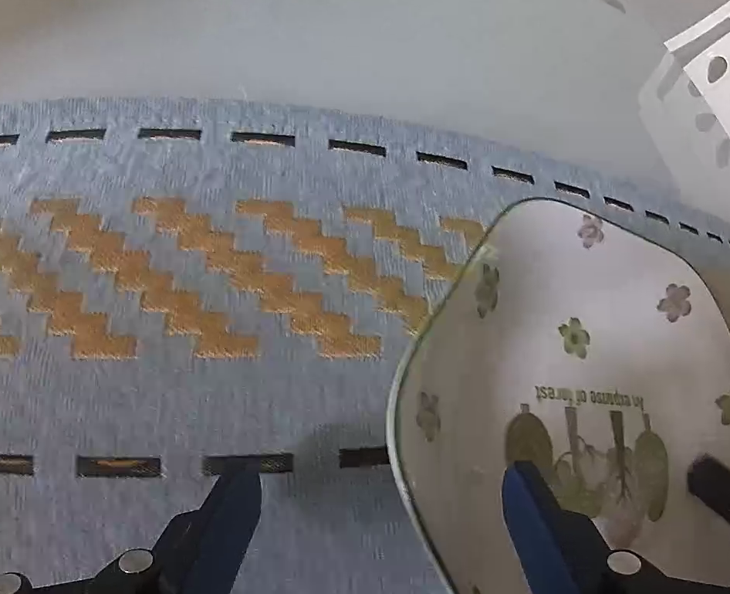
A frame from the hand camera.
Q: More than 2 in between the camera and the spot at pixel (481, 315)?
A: Yes.
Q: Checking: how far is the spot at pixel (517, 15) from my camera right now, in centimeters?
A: 33.3 cm.
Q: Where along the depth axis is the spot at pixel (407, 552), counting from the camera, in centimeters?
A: 12.7 cm.
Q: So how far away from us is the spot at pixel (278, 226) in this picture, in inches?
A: 6.5 in.
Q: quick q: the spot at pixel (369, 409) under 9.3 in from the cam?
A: Yes.
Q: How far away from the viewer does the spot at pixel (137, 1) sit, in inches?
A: 8.1 in.
